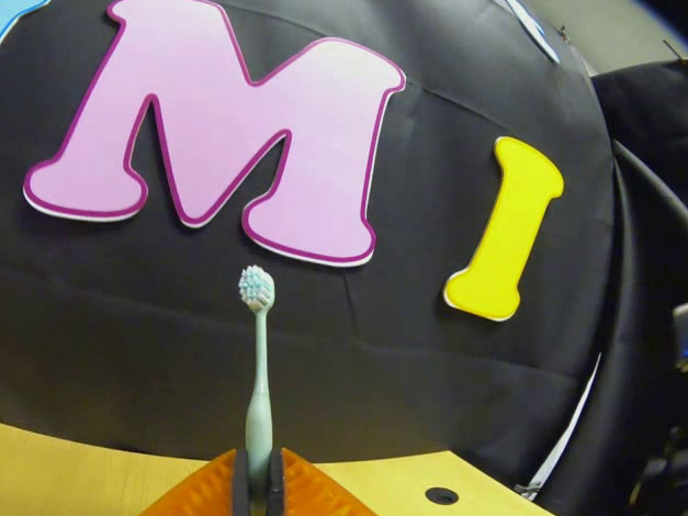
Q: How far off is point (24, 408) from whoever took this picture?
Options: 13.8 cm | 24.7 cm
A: 24.7 cm
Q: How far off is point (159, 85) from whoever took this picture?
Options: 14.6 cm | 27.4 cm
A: 27.4 cm
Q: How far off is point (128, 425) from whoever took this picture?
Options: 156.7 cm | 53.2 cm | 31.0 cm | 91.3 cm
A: 31.0 cm
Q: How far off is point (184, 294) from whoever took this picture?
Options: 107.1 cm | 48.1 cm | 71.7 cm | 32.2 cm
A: 32.2 cm
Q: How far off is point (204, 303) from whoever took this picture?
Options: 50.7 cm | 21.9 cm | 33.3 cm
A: 33.3 cm
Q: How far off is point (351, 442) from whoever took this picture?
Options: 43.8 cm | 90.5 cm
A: 43.8 cm
